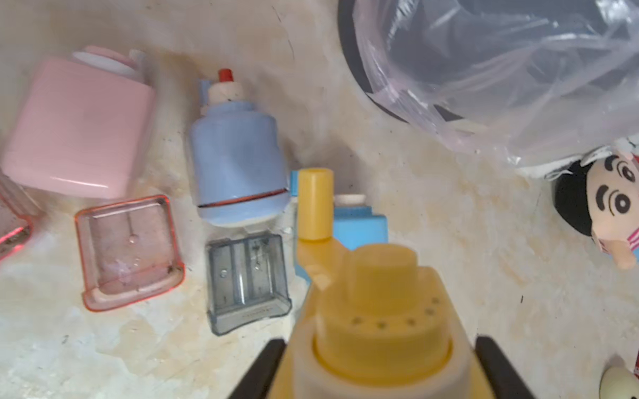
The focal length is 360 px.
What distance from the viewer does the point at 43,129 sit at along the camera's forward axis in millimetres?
201

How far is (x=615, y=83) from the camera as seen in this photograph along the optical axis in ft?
0.459

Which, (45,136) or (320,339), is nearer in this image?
(320,339)

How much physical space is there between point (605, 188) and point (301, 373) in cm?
50.7

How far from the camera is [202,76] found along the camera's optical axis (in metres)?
0.302

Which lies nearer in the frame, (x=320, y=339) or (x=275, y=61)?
(x=320, y=339)

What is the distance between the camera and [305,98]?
335 millimetres

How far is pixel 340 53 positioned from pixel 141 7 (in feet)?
0.550

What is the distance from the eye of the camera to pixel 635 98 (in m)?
0.144

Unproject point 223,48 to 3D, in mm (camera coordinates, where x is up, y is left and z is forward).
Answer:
(121, 78, 308)

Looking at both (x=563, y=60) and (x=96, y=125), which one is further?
(x=96, y=125)

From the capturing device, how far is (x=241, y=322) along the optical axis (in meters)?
0.305

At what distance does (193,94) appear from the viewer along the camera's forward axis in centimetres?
30.0

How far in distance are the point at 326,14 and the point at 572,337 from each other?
0.530 meters

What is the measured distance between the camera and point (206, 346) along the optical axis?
1.015 feet

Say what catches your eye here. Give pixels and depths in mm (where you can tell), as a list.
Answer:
- yellow pencil sharpener (381, 391)
- grey tray (247, 281): 318 mm
- smaller pink tray (131, 251): 288 mm

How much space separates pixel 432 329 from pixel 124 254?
0.892ft

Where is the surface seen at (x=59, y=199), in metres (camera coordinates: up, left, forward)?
(0.003, 0.169, 0.273)
